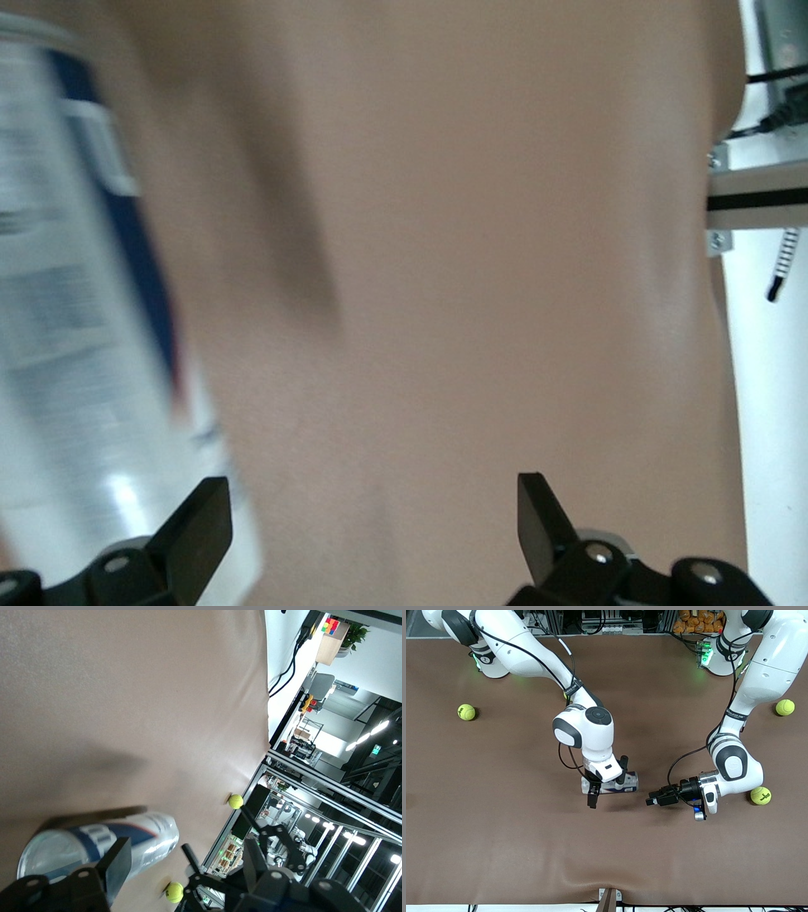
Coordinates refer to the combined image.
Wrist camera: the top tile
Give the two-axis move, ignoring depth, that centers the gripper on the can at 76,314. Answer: Move 9.5 cm left and 5.7 cm up.
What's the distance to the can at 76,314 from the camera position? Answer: Roughly 15.5 cm.
